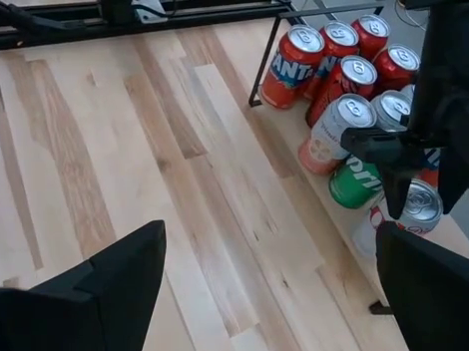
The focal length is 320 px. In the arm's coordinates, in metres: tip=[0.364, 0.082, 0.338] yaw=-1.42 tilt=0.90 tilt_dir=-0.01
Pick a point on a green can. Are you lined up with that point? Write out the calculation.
Green can: at (354, 182)
Spot straight below the gripper: (195, 332)
Gap right in the image: about 0.191 m
Gap up in the image: about 0.179 m
Image right, in the arm's axes = (cos(yaw), sin(yaw)) = (cos(-1.42), sin(-1.42)) = (0.150, -0.989)
Image up, in the arm's axes = (-sin(yaw), cos(yaw)) = (0.989, 0.150)
Move = gap right * image right + gap up * image up = 0.191 * (0.150, -0.989) + 0.179 * (0.989, 0.150) = (0.206, -0.162) m
New position = tip + move = (0.364, 0.082) + (0.206, -0.162) = (0.570, -0.080) m
Length of the move = sqrt(0.206^2 + (-0.162)^2) = 0.262 m
Lined up (within 0.02 m)? 0.262 >= 0.02, so no
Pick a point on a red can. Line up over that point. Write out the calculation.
Red can: at (352, 76)
Spot straight below the gripper: (195, 332)
Gap right in the image: about 0.178 m
Gap up in the image: about 0.310 m
Image right, in the arm's axes = (cos(yaw), sin(yaw)) = (cos(-1.42), sin(-1.42)) = (0.150, -0.989)
Image up, in the arm's axes = (-sin(yaw), cos(yaw)) = (0.989, 0.150)
Move = gap right * image right + gap up * image up = 0.178 * (0.150, -0.989) + 0.310 * (0.989, 0.150) = (0.333, -0.130) m
New position = tip + move = (0.364, 0.082) + (0.333, -0.130) = (0.697, -0.048) m
Length of the move = sqrt(0.333^2 + (-0.130)^2) = 0.357 m
Already lined up (within 0.02 m)? 0.357 >= 0.02, so no
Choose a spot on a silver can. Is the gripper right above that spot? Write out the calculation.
Silver can: at (419, 219)
Spot straight below the gripper: (195, 332)
Gap right in the image: about 0.221 m
Gap up in the image: about 0.102 m
Image right, in the arm's axes = (cos(yaw), sin(yaw)) = (cos(-1.42), sin(-1.42)) = (0.150, -0.989)
Image up, in the arm's axes = (-sin(yaw), cos(yaw)) = (0.989, 0.150)
Move = gap right * image right + gap up * image up = 0.221 * (0.150, -0.989) + 0.102 * (0.989, 0.150) = (0.134, -0.203) m
New position = tip + move = (0.364, 0.082) + (0.134, -0.203) = (0.498, -0.121) m
Length of the move = sqrt(0.134^2 + (-0.203)^2) = 0.243 m
Lined up (within 0.02 m)? 0.243 >= 0.02, so no
